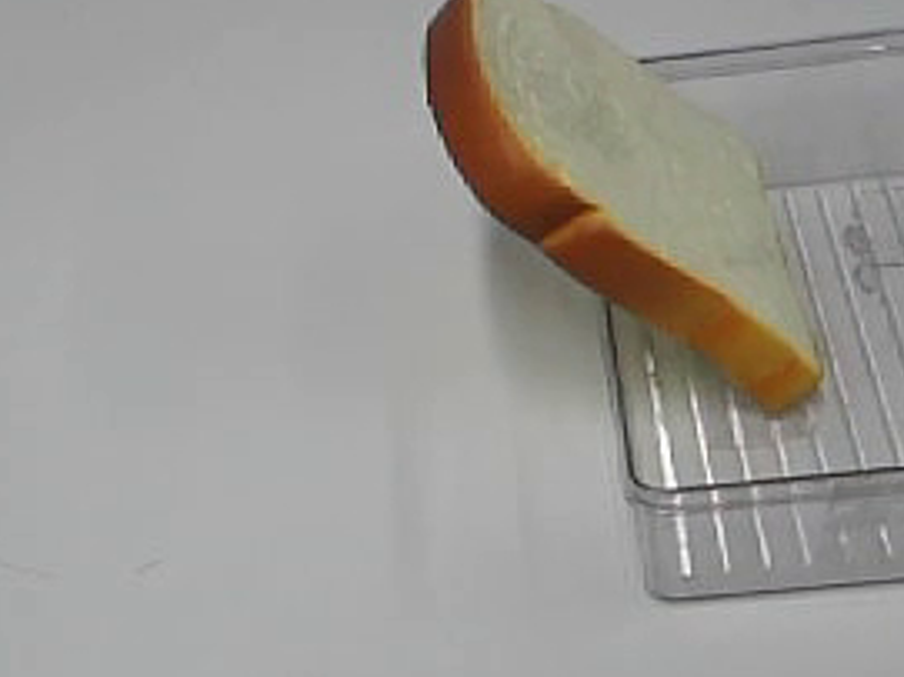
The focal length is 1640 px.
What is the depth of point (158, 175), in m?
0.59
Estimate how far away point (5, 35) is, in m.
0.66
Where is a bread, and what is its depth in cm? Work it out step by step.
Pixel: (582, 151)
Opposite edges: (427, 39), (808, 315)
Span in pixels = sqrt((808 - 427)**2 + (315 - 39)**2) = 470 px
Physical span ~ 13.7 cm
Depth = focal length * physical span / span in pixels = 1640 * 13.7 / 470 = 47.8 cm
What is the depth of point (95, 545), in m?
0.48
